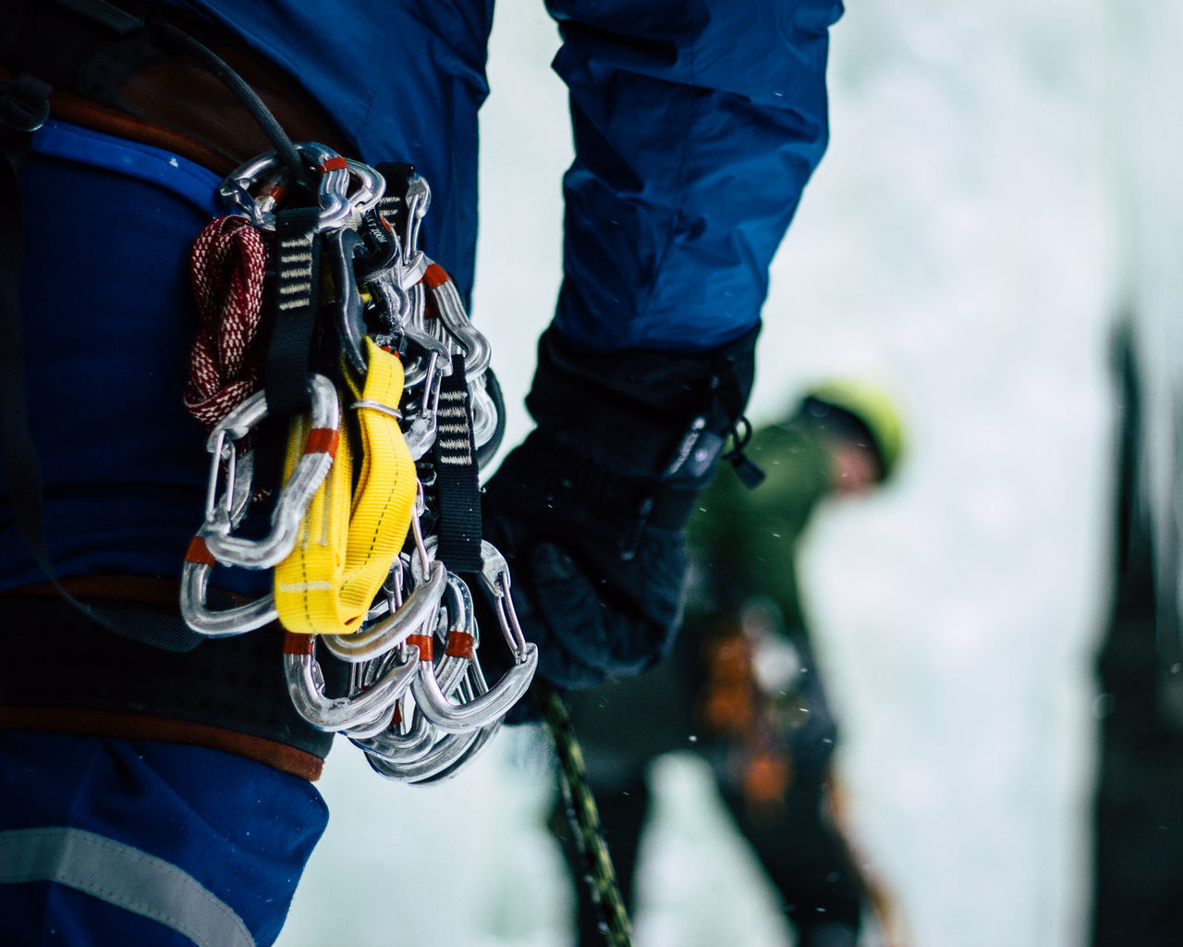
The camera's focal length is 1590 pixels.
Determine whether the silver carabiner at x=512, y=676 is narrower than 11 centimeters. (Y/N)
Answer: Y
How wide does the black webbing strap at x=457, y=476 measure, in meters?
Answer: Something like 0.02 meters.
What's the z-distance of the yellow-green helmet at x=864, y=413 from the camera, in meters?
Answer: 3.14 meters from the camera.
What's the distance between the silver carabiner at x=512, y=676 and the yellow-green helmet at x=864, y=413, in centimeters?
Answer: It comes to 241 centimeters.
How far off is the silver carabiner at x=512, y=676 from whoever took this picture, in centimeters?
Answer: Estimated at 82 centimeters.
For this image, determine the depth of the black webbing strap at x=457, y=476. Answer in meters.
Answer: That's 0.81 meters.
